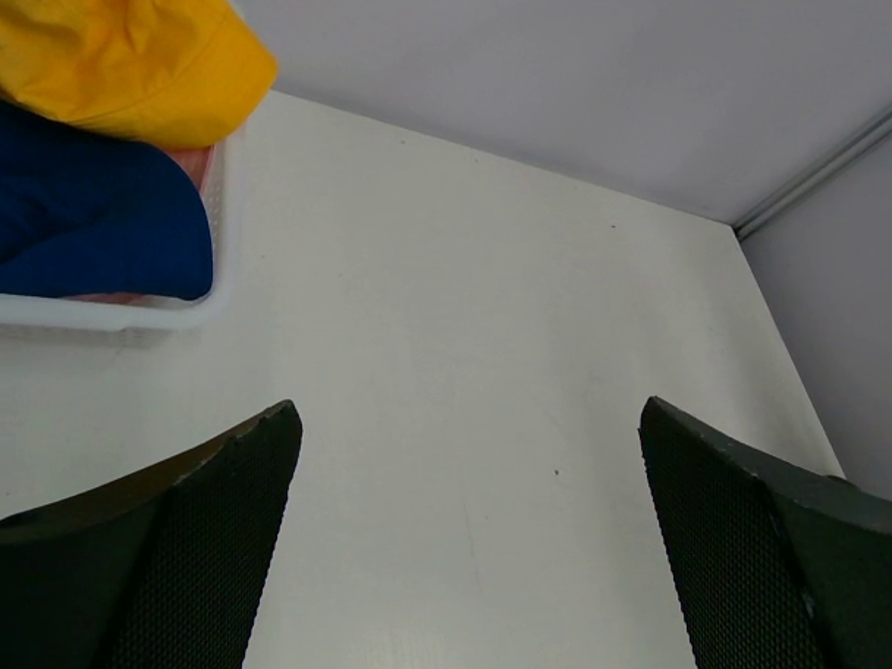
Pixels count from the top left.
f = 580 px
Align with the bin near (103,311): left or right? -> left
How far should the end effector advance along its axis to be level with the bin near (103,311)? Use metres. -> 0.14
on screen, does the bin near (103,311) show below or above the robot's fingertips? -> above
